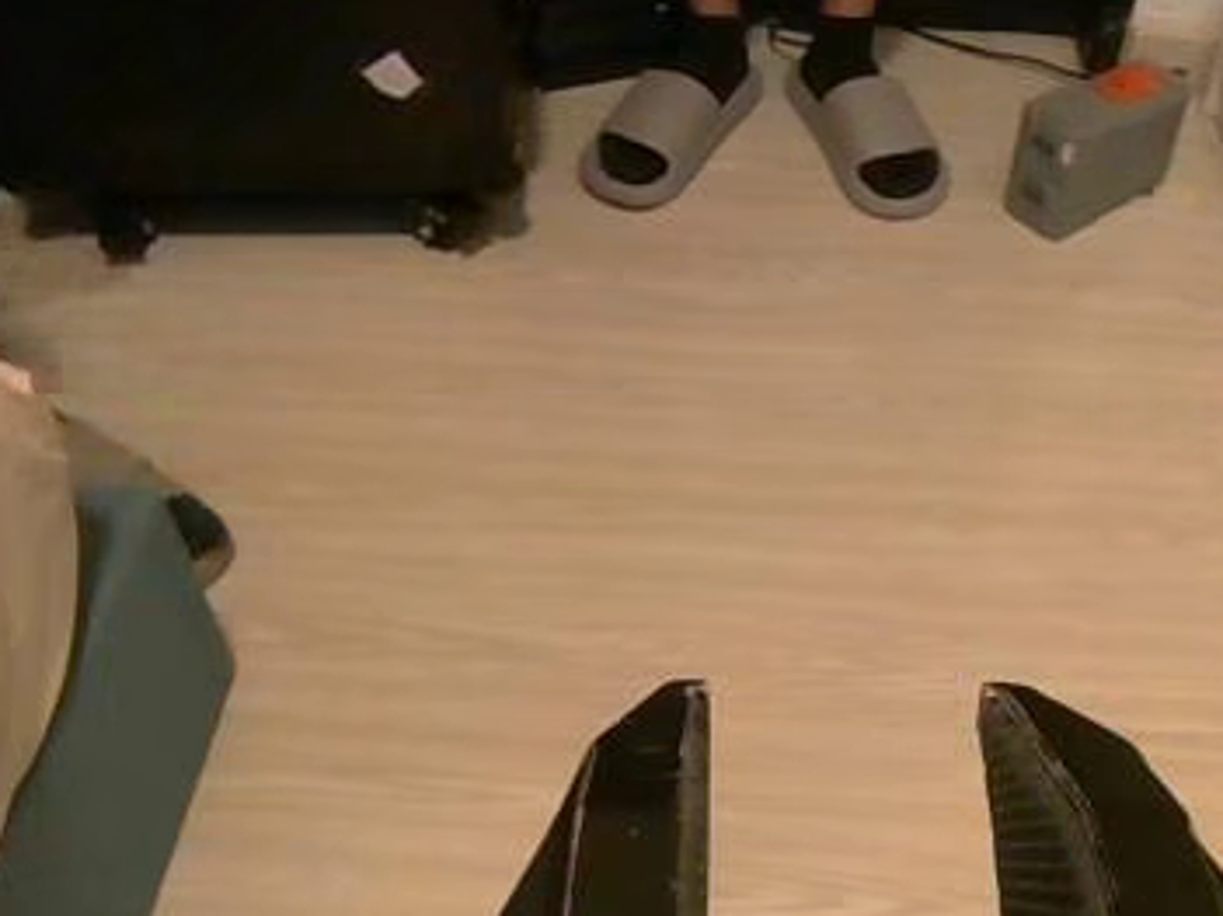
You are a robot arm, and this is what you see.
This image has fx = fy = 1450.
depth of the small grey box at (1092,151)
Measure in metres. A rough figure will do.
1.35 m.
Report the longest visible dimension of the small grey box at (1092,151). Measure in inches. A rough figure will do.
8 in.
